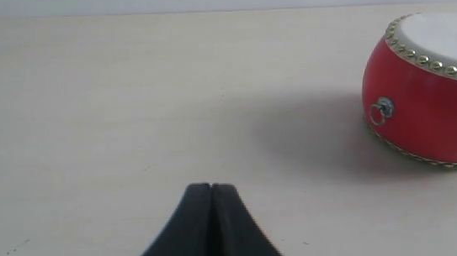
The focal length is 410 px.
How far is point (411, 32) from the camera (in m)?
0.35
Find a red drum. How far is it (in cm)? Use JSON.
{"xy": [426, 101], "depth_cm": 32.5}
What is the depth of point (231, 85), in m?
0.48
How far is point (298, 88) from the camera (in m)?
0.47
